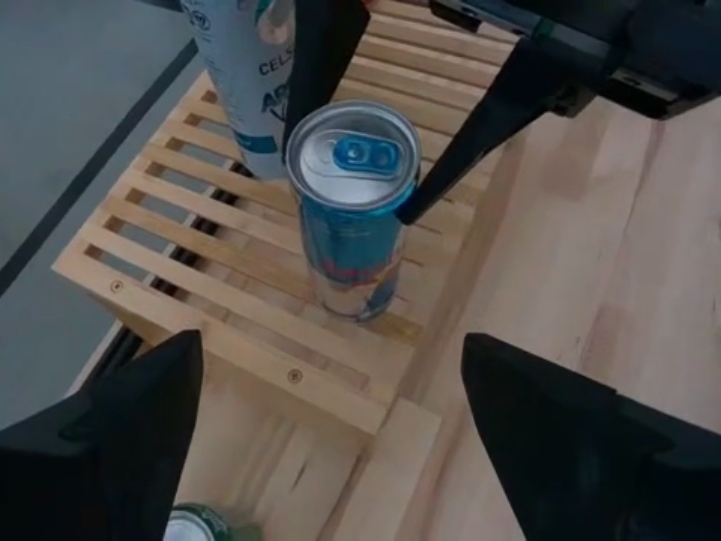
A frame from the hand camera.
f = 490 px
1. If the hand keeps moving straight where it points, how far until the fingertips are level with the white can at 245,75 in mm?
approximately 192 mm
2. If the hand keeps moving straight where it points, how far until the fingertips are level with the blue-and-silver can at 350,211 in mm?
approximately 81 mm
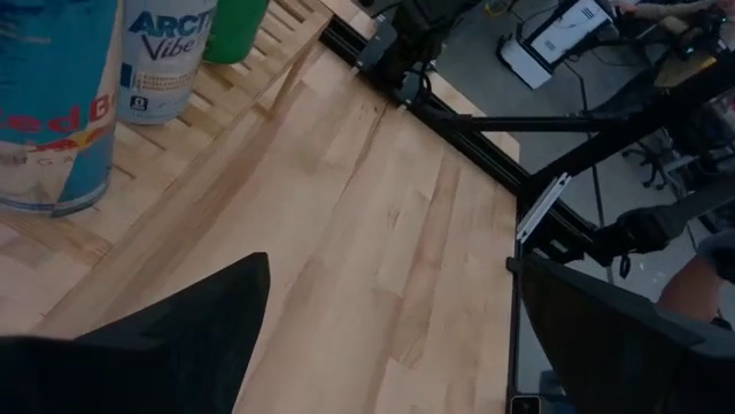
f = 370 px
3. If the hand keeps moving straight where it points, how far until the fingertips are level with the blue can at 52,104 in mm?
approximately 34 mm
